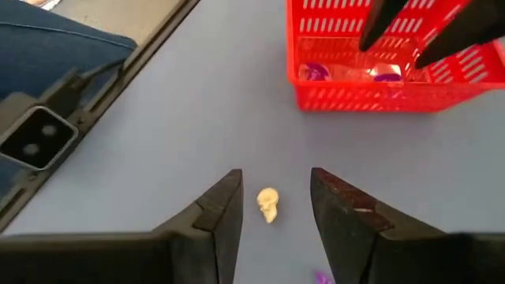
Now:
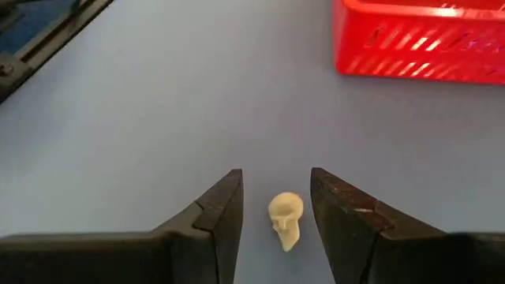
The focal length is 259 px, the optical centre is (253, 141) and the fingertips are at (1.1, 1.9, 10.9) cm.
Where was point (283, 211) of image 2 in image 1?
[266, 199]
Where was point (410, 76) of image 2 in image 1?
[347, 109]
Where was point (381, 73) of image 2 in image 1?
[327, 109]
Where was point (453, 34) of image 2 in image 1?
[361, 91]
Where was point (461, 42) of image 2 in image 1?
[373, 94]
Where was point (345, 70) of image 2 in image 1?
[303, 108]
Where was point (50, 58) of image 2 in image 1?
[108, 109]
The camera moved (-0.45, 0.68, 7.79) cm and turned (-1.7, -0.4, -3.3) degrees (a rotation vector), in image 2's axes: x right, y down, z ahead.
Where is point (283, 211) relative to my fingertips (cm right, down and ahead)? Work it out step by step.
Same point in image 1: (266, 199)
Lens distortion: small
Without the rotation = (266, 199) rotated by (1.7, 0.4, 3.3) degrees = (265, 192)
Disparity in y = 192 - 211 = -19 px
Pixels from centre = 192 - 141 = 51 px
Depth = (focal length * move down - pixels from centre * move ahead) / disparity = (259 * 0.68 - 51 * 7.79) / (-19) = (176.12 - 397.29) / (-19) = -221.17 / (-19) = 11.6 cm
Right of the camera = (x - centre x) * depth / focal length = (283 - 253) * 11.6 / 259 = 1.3 cm
Down from the camera = (y - centre y) * depth / focal length = (211 - 141) * 11.6 / 259 = 3.1 cm
Offset = (right, down, depth) - fingertips = (1.3, 3.1, 11.6) - (1.1, 1.9, 10.9) = (0.2, 1.2, 0.7) cm
Between the fingers? maybe
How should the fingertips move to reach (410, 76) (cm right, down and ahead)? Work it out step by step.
Same point in image 1: (347, 109)
Lens distortion: small
Without the rotation = (347, 109) rotated by (1.7, 0.4, 3.3) degrees = (351, 107)
Disparity in x = 351 - 410 = -59 px
Pixels from centre = 351 - 253 = 98 px
Depth = (focal length * move right - pixels from centre * move ahead) / disparity = (259 * (-0.45) - 98 * 7.79) / (-59) = (-116.55 - 763.42) / (-59) = -879.97 / (-59) = 14.9 cm
Right of the camera ~ 9.2 cm
Down from the camera ~ -3.8 cm
Offset = (right, down, depth) - fingertips = (9.2, -3.8, 14.9) - (1.1, 1.9, 10.9) = (8.1, -5.7, 4.0) cm
Between the fingers? no
